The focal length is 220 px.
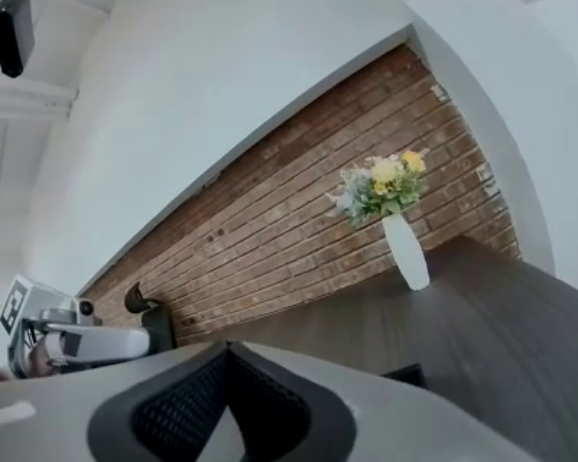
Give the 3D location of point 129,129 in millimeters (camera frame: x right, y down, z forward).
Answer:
(-788, -548, 871)

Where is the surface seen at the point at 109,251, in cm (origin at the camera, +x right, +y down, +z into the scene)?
(-110.8, 12.7, 105.9)

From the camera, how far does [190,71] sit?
0.732m

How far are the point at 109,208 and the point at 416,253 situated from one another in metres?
1.452

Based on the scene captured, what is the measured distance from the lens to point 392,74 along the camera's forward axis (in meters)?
0.657

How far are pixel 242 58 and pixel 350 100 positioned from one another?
0.410 meters

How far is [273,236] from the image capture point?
871mm

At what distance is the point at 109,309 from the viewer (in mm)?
1414

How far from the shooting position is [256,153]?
2.750 feet

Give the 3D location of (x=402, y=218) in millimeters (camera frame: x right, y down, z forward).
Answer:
(281, -31, 540)

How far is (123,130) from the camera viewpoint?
883mm

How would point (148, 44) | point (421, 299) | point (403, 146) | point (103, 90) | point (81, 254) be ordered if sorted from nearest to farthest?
1. point (421, 299)
2. point (403, 146)
3. point (148, 44)
4. point (103, 90)
5. point (81, 254)

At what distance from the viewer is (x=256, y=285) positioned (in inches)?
36.47

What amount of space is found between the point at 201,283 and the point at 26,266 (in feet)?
12.984

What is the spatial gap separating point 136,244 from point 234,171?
83.7 centimetres

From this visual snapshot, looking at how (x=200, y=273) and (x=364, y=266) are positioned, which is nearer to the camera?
(x=364, y=266)

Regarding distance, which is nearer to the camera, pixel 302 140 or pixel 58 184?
pixel 302 140

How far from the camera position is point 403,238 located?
53.8 centimetres

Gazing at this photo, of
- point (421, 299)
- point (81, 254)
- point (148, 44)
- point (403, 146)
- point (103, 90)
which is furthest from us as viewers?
point (81, 254)

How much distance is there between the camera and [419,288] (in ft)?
1.767

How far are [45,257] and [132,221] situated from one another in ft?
6.817

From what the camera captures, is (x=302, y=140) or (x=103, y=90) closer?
(x=302, y=140)

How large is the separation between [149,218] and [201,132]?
49.5 cm
